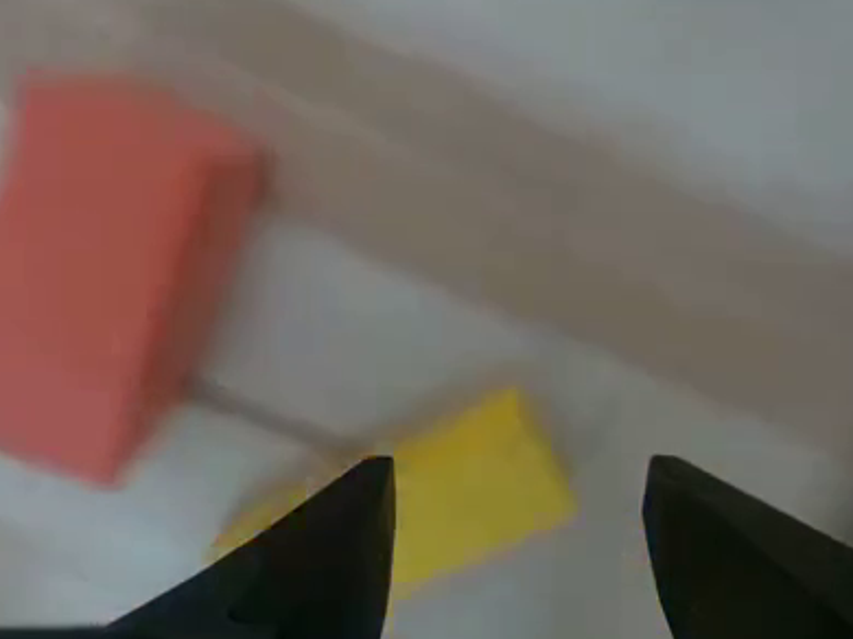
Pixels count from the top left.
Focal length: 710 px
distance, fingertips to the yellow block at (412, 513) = 0.05 m
